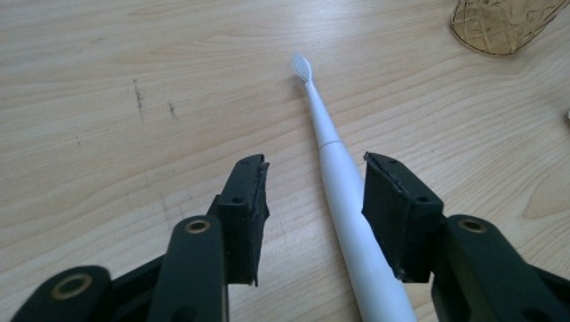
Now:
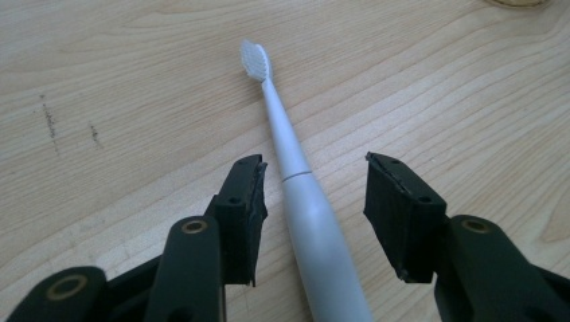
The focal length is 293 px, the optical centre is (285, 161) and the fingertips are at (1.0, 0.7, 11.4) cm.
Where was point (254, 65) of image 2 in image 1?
[302, 70]
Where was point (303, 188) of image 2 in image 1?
[337, 155]
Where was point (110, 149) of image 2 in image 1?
[183, 121]
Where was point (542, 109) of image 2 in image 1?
[518, 124]
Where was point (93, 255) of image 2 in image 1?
[163, 194]
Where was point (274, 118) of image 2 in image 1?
[315, 107]
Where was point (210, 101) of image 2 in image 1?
[262, 95]
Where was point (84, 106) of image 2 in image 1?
[165, 90]
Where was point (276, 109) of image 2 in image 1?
[317, 101]
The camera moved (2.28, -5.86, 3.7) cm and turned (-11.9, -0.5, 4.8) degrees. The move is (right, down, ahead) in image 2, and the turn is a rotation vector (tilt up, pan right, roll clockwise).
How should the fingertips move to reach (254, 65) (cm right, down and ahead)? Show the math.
Match in image 1: (302, 70)
Lens distortion: small
With the camera's turn undone = (302, 70) rotated by (11.9, 0.5, -4.8) degrees = (295, -4)
Parallax in y = -4 - 65 = -69 px
Pixels from centre = -4 - 161 = -165 px
Depth = (focal length * move down - pixels from centre * move ahead) / parallax = (293 * (-5.86) - (-165) * 3.7) / (-69) = (-1716.98 - (-610.5)) / (-69) = -1106.48 / (-69) = 16.0 cm
Right of the camera = (x - centre x) * depth / focal length = (254 - 285) * 16.0 / 293 = -1.7 cm
Down from the camera = (y - centre y) * depth / focal length = (65 - 161) * 16.0 / 293 = -5.2 cm
Offset = (right, down, depth) - fingertips = (-1.7, -5.2, 16.0) - (1.0, 0.7, 11.4) = (-2.7, -5.9, 4.6) cm
Between the fingers? no
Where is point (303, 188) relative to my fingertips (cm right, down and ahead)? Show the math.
Match in image 1: (337, 155)
Lens distortion: small
With the camera's turn undone = (337, 155) rotated by (11.9, 0.5, -4.8) degrees = (338, 88)
Parallax in y = 88 - 188 = -100 px
Pixels from centre = 88 - 161 = -73 px
Depth = (focal length * move down - pixels from centre * move ahead) / parallax = (293 * (-5.86) - (-73) * 3.7) / (-100) = (-1716.98 - (-270.1)) / (-100) = -1446.88 / (-100) = 14.5 cm
Right of the camera = (x - centre x) * depth / focal length = (303 - 285) * 14.5 / 293 = 0.9 cm
Down from the camera = (y - centre y) * depth / focal length = (188 - 161) * 14.5 / 293 = 1.3 cm
Offset = (right, down, depth) - fingertips = (0.9, 1.3, 14.5) - (1.0, 0.7, 11.4) = (-0.1, 0.6, 3.1) cm
Between the fingers? no
